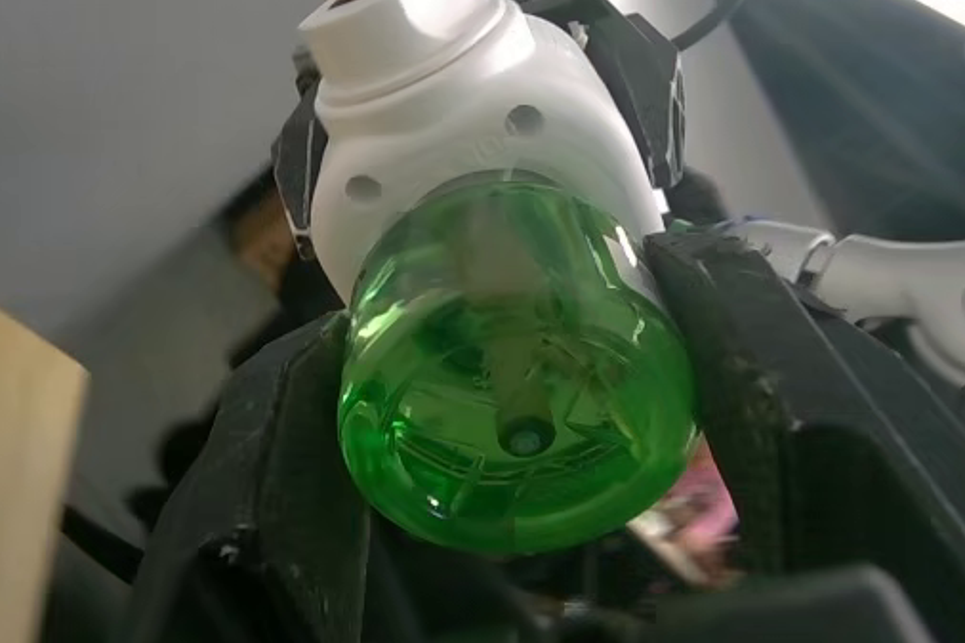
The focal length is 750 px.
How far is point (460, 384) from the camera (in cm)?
8.4
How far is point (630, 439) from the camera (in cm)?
8.6
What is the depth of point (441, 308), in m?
0.081
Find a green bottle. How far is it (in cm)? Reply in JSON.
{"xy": [515, 374], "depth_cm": 8.4}
